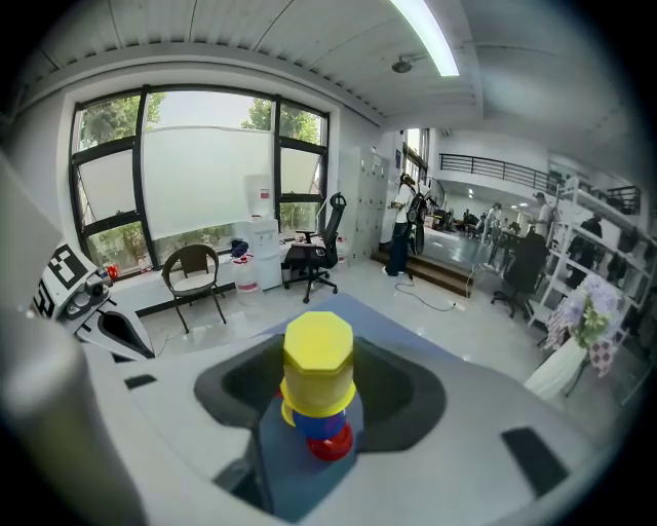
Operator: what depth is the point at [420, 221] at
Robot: Around 1.900 meters.
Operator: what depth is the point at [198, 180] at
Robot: Around 1.484 meters.
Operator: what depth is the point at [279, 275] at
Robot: Around 1.911 meters.
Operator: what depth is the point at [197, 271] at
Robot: Around 1.390 meters.
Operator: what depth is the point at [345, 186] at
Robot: Around 2.236 meters.
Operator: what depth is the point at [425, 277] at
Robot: Around 2.152 meters.
